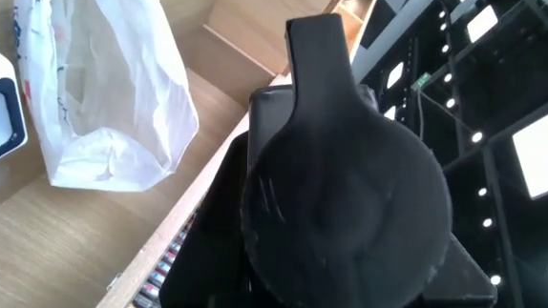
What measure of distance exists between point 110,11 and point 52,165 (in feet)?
0.776

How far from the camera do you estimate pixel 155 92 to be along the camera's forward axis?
41.9 centimetres

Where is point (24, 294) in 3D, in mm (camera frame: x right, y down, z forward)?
(-362, 204, 450)

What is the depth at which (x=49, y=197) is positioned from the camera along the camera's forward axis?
53.6cm

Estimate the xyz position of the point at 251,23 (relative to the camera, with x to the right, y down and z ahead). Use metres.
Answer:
(-0.054, -0.322, 0.773)

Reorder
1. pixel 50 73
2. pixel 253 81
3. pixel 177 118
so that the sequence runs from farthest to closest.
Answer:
pixel 253 81 → pixel 177 118 → pixel 50 73

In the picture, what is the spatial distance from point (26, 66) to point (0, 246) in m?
0.313

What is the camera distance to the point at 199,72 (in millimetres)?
878

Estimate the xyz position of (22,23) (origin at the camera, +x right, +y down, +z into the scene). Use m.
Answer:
(-0.240, -0.125, 0.300)

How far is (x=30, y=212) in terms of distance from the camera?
0.510m

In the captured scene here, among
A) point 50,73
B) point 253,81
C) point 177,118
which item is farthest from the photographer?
point 253,81

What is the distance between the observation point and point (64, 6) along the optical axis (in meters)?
0.369

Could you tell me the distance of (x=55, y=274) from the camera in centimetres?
48.3

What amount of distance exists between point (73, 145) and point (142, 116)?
0.119m

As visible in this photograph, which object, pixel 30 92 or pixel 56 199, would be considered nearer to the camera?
pixel 30 92

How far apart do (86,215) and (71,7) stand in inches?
13.59

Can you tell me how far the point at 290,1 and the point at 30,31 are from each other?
1.824ft

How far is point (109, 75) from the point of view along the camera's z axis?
1.554ft

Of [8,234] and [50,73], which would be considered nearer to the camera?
[50,73]

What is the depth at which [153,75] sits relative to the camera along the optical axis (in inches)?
15.76

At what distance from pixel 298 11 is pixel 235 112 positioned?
310 mm

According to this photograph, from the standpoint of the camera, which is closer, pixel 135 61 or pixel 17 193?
pixel 135 61

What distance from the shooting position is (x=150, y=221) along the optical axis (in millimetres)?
603
